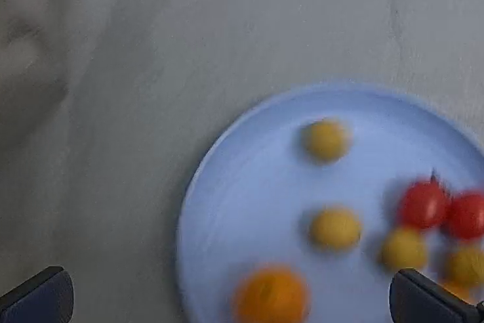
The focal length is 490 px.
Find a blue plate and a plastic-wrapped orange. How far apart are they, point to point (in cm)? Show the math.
Blue plate: at (254, 193), depth ≈ 27.1 cm
Plastic-wrapped orange: at (272, 301), depth ≈ 21.5 cm
Difference across the image ≈ 4.5 cm
Depth difference = 27.1 - 21.5 = 5.6 cm
Distance = √(difference across the image² + depth difference²) = √(4.5² + 5.6²) = 7.2 cm
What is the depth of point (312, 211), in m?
0.269
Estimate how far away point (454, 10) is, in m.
0.353
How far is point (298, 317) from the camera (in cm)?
22.0
